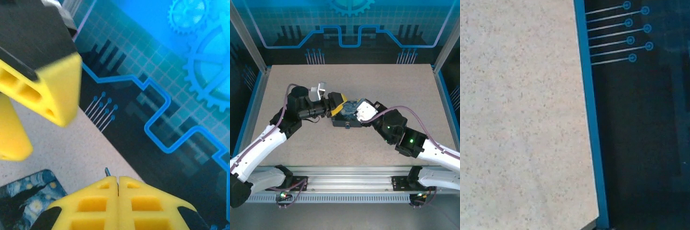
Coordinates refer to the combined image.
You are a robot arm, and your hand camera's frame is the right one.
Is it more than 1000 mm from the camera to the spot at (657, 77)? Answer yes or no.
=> No
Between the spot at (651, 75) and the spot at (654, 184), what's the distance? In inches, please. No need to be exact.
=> 9 in
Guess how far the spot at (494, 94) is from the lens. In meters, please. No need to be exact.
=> 0.52 m
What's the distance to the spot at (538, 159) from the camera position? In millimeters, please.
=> 589 mm
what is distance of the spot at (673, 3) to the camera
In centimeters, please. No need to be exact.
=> 72 cm
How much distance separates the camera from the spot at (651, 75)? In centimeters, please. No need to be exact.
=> 74 cm
